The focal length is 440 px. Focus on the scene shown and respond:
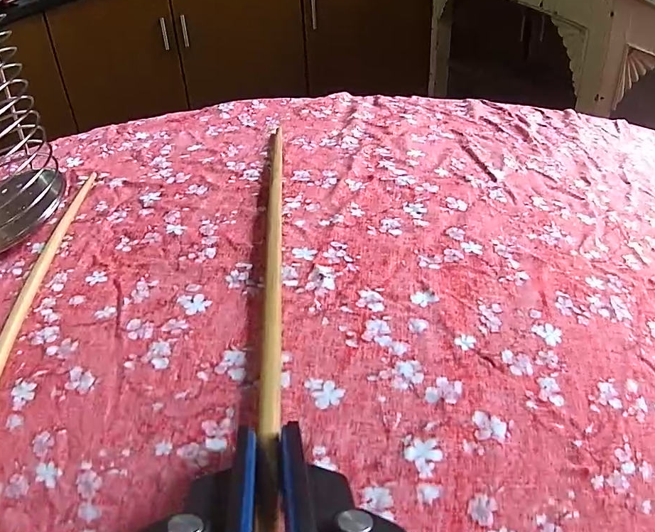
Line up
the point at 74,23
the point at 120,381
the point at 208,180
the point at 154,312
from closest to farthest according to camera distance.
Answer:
the point at 120,381, the point at 154,312, the point at 208,180, the point at 74,23

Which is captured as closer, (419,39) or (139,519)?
(139,519)

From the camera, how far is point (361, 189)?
234 millimetres

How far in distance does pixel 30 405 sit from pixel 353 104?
0.987 ft

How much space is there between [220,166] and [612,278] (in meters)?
0.226

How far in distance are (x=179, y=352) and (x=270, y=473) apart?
59 mm

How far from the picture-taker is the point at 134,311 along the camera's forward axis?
0.163 metres

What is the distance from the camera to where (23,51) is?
982 millimetres

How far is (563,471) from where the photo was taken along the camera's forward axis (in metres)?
0.116

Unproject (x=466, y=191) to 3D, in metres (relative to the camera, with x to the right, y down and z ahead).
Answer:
(0.079, -0.044, 0.239)

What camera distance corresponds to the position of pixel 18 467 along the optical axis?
0.108 metres

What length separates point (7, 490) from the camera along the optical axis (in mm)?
101

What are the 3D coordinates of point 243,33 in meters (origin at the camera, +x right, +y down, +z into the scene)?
(-0.225, -0.710, 1.168)

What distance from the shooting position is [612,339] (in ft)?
0.526

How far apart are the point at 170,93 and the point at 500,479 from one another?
1.383 meters

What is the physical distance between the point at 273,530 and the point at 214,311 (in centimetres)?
8.8

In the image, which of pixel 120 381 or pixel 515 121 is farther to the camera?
pixel 515 121

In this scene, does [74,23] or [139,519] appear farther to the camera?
[74,23]

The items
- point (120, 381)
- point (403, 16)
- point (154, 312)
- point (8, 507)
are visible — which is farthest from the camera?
point (403, 16)

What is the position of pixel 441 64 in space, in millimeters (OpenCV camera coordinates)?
(375, -647, 1260)

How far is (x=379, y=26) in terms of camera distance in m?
1.232

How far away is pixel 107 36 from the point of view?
105.4 centimetres

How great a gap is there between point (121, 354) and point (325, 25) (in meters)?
1.317
